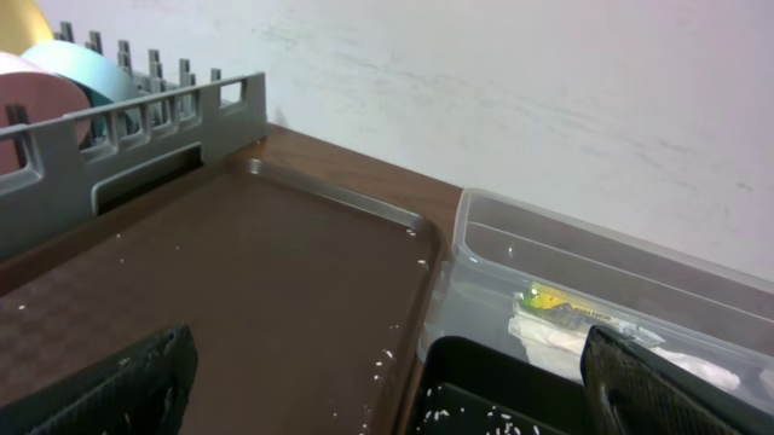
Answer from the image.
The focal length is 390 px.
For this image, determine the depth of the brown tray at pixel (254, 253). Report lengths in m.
0.375 m

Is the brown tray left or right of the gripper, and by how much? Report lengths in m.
0.125 m left

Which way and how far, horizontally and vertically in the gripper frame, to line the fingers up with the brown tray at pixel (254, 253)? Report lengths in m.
0.125 m left, 0.117 m down

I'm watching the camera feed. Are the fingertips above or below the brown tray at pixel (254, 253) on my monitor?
below

